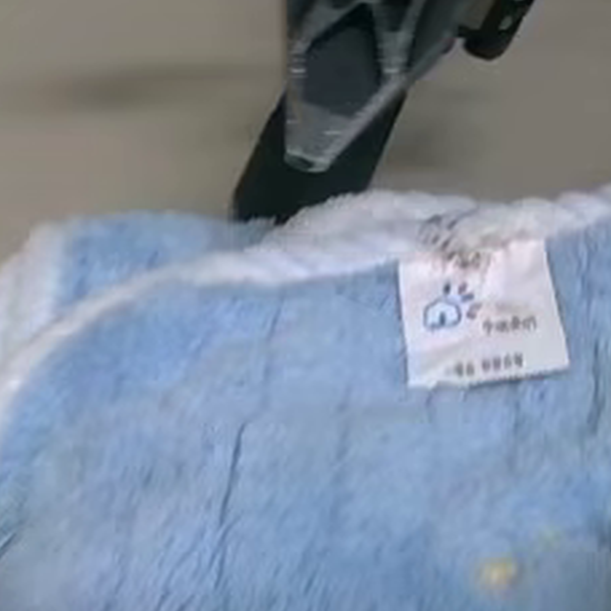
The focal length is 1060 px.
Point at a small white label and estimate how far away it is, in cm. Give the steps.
Pixel: (483, 312)
Endpoints: (400, 312), (552, 297)
Span in pixels = sqrt((552 - 400)^2 + (312 - 297)^2) = 153 px
Actual span ≈ 2.2 cm
Distance = focal length * actual span / span in pixels = 1060 * 2.2 / 153 = 15.2 cm
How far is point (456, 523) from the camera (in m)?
0.12
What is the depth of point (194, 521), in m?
0.12
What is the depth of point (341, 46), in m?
0.17
